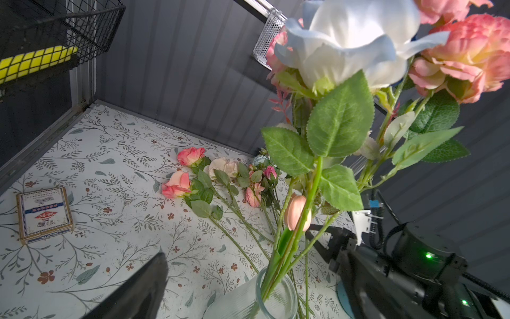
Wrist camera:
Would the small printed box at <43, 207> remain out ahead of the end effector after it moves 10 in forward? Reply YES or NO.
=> NO
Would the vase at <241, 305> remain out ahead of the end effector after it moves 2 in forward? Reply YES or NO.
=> YES
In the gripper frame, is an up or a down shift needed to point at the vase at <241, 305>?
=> down
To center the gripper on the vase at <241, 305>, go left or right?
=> left
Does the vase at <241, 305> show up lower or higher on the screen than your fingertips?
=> lower
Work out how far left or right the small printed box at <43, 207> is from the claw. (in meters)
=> 0.380 m to the left
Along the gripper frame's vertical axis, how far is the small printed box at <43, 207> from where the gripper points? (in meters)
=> 0.129 m down
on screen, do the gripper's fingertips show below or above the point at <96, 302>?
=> above
